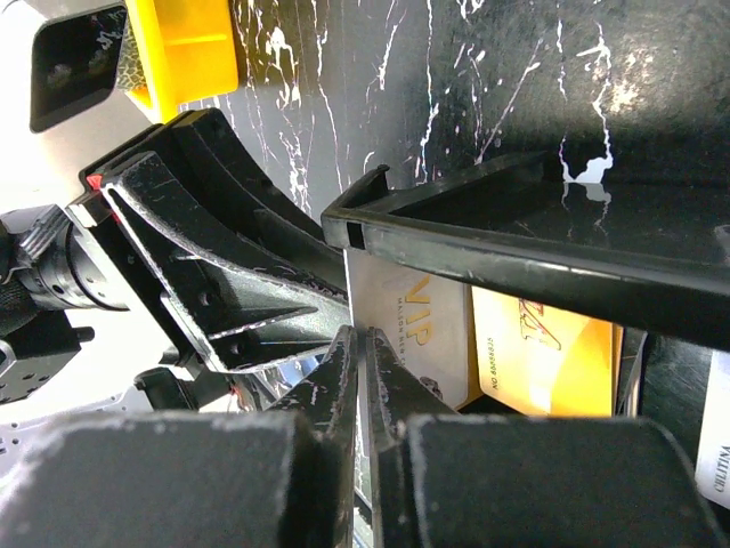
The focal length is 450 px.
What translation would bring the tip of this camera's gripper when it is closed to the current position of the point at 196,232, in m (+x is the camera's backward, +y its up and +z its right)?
(-0.017, 0.037, -0.063)

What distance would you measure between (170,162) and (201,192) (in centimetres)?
1.8

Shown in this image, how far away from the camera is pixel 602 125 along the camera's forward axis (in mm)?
130

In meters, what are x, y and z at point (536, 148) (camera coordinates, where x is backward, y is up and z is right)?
(-0.150, 0.044, 0.056)

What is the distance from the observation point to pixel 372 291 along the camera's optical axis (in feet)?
0.458

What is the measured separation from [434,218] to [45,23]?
0.126 m

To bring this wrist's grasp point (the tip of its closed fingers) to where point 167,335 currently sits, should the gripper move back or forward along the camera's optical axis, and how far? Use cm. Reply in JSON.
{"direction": "forward", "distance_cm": 4.1}

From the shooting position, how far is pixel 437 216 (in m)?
0.112

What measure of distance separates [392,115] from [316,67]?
0.061 m

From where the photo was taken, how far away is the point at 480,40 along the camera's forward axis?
0.151m

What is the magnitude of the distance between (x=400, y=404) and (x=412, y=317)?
74mm

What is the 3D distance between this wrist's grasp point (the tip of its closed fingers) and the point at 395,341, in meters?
0.011

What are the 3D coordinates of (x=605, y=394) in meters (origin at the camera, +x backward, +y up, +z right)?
(-0.141, -0.037, 0.075)

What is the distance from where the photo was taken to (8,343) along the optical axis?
0.223 metres

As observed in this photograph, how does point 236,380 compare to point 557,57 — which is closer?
point 557,57

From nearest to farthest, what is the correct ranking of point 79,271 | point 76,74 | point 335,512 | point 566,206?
1. point 335,512
2. point 566,206
3. point 76,74
4. point 79,271

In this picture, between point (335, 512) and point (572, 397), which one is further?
point (572, 397)

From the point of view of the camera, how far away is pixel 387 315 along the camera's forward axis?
0.147m

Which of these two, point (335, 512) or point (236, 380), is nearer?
point (335, 512)

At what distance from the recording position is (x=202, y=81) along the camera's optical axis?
28.2 cm

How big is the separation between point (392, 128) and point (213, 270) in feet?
0.330

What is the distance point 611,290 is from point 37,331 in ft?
0.912

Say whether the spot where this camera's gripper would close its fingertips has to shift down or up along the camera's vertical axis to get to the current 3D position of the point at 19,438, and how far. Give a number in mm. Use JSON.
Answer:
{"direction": "down", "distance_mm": 138}

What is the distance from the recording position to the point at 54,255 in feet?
0.653

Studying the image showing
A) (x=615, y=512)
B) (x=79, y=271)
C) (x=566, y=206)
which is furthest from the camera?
(x=79, y=271)

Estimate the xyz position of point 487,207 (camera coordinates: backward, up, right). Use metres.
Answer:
(-0.120, 0.019, 0.032)

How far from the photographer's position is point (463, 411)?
0.616 ft
